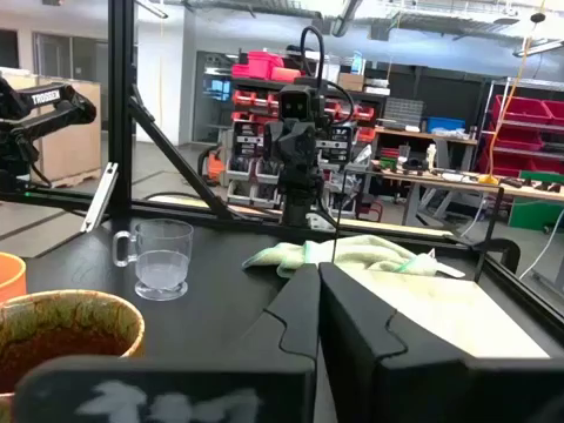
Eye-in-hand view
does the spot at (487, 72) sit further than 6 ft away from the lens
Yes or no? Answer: yes
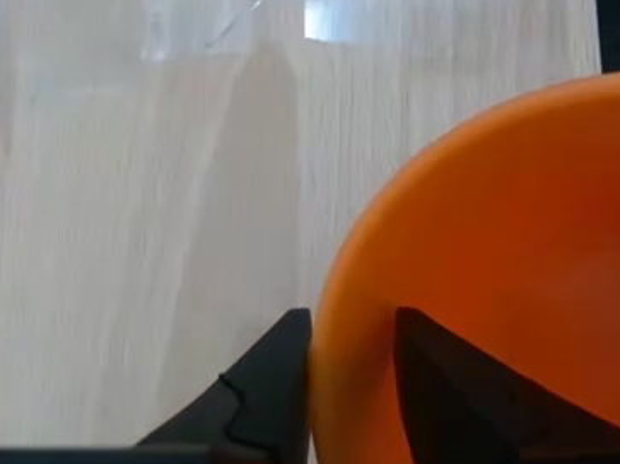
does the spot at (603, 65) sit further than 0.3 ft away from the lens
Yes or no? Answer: yes
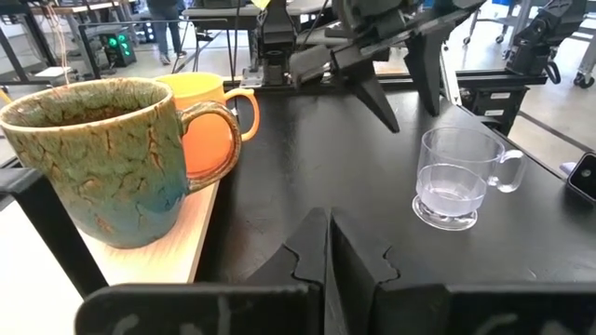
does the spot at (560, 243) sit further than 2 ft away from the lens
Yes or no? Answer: no
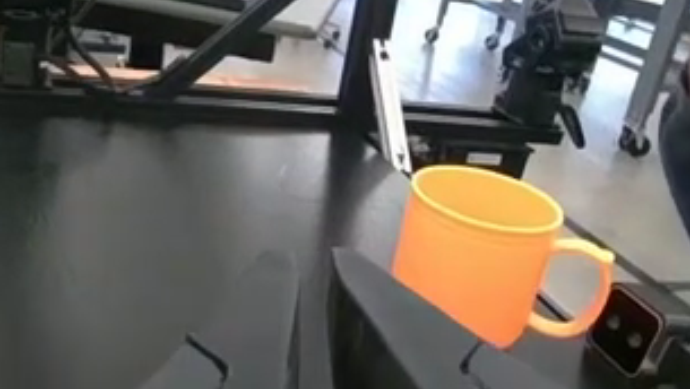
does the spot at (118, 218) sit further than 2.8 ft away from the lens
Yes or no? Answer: no
